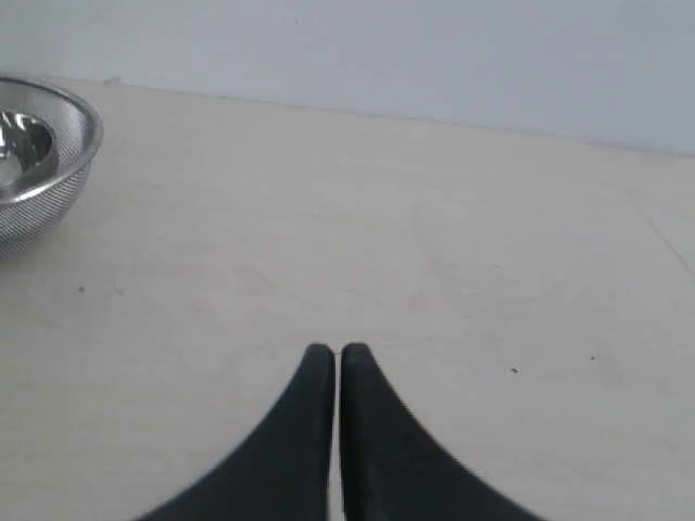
Q: which one is more distant the spot at pixel (361, 174) or the spot at pixel (351, 253)
Tell me briefly.
A: The spot at pixel (361, 174) is farther.
Q: Find the distance between the spot at pixel (114, 424) and the camera. A rough figure will do. Tell me briefly.
A: The spot at pixel (114, 424) sits about 266 mm away.
Q: camera to the spot at pixel (235, 296) longer than camera to the spot at pixel (371, 142)? (yes/no)
A: no
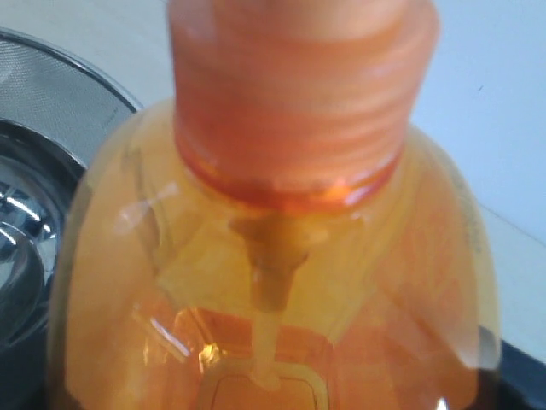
Q: which one is more distant the spot at pixel (544, 231) or the spot at pixel (80, 75)
Tell me briefly.
A: The spot at pixel (544, 231) is farther.
Q: Find the distance between the spot at pixel (52, 219) and the camera. A rough figure will do. Tell me briefly.
A: The spot at pixel (52, 219) sits about 208 mm away.
